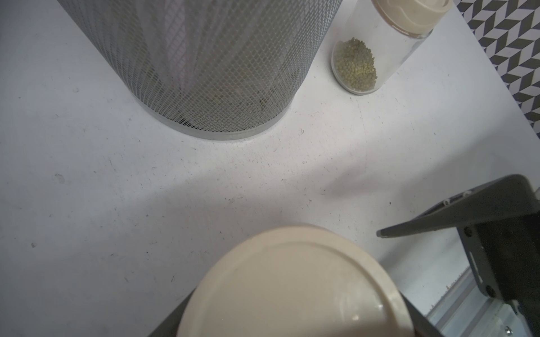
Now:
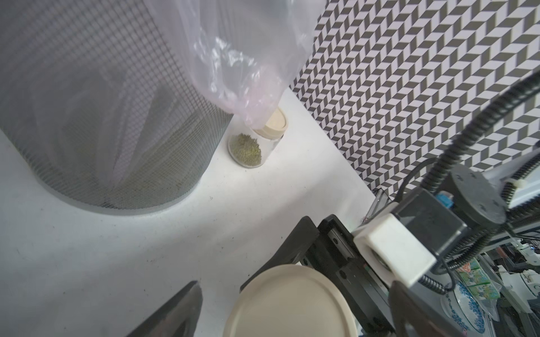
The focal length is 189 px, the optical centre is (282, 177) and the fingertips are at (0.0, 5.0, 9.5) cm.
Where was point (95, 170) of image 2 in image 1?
[150, 55]
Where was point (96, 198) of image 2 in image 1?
[167, 108]
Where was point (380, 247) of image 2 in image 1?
out of view
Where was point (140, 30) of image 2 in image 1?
out of view
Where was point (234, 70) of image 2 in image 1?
out of view
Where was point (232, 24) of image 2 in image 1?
out of view
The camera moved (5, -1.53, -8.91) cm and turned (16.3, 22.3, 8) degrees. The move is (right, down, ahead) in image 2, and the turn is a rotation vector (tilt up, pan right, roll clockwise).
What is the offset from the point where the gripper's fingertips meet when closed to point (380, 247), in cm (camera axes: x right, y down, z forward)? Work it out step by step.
In image 1: out of view, so can't triangulate
Depth: about 10.1 cm
Right of the camera: about 5.2 cm
Down from the camera: about 3.5 cm
Offset = (right, down, depth) - fingertips = (5.2, 3.5, 10.1) - (0.0, 5.0, 9.5) = (5.2, -1.5, 0.6) cm
Would closing now pinch that exact spot? no
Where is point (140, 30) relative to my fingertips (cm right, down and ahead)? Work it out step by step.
In image 1: out of view, so can't triangulate
Depth: about 10.8 cm
Right of the camera: about -8.1 cm
Down from the camera: about -7.9 cm
Offset = (right, down, depth) - fingertips = (-8.1, -7.9, 10.8) - (0.0, 5.0, 9.5) = (-8.1, -12.9, 1.3) cm
Would closing now pinch that exact spot? no
